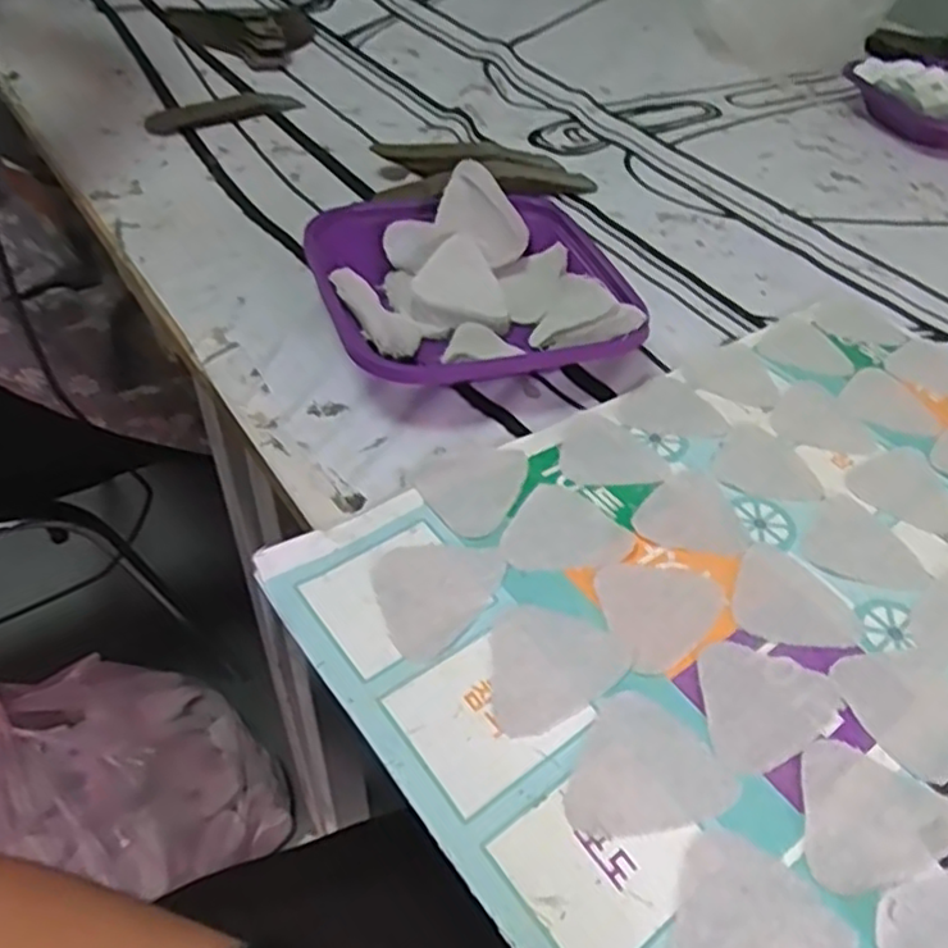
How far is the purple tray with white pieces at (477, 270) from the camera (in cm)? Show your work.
Endpoints: (319, 292), (637, 294)
Real size: about 20.2 cm
Size in the image = sqrt((637 - 319)^2 + (294 - 292)^2) = 318 px
Focal length: about 790 px
Distance from the camera = focal length * real size / size in the image = 790 * 20.2 / 318 = 50.2 cm
